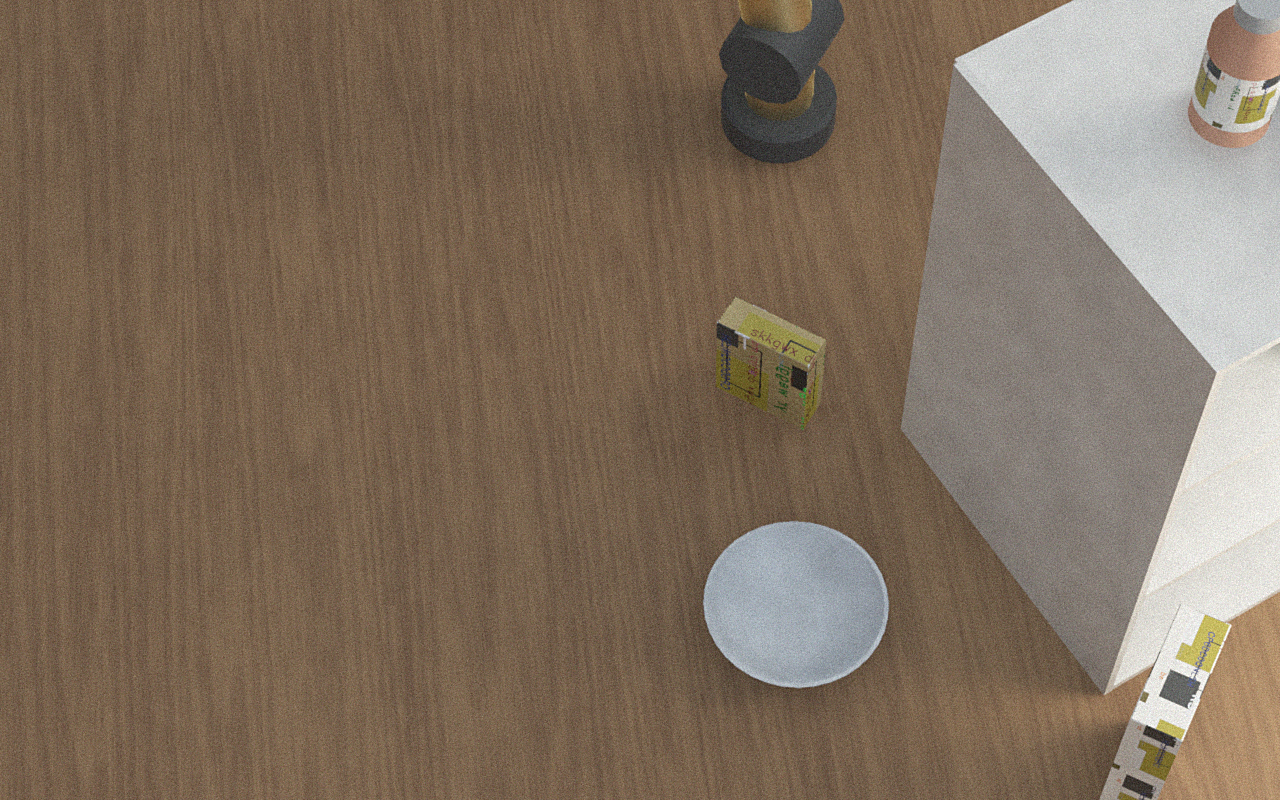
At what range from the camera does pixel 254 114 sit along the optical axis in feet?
6.68

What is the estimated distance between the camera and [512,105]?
6.679 ft

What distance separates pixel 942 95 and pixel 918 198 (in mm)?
109

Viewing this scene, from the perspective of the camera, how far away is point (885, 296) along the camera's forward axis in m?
1.93

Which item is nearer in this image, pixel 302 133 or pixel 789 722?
pixel 789 722

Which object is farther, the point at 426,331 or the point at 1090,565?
the point at 426,331

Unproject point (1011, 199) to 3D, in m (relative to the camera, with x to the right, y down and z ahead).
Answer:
(0.231, -0.125, 1.505)

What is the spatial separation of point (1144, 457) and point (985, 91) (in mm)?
248

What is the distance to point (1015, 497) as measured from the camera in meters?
1.72

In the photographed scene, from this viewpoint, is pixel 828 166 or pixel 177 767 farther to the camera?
pixel 828 166

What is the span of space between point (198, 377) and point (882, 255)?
1.813ft

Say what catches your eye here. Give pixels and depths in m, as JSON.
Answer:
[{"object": "bowl", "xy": [796, 604], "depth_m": 1.784}]

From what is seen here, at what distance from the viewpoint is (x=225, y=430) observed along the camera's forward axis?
187.5cm

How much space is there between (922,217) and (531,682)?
513 millimetres

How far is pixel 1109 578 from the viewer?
5.382 ft

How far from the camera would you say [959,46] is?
2.06 metres

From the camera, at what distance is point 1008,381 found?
163.9 cm

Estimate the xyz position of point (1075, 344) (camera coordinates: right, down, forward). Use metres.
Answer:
(0.273, -0.035, 1.519)
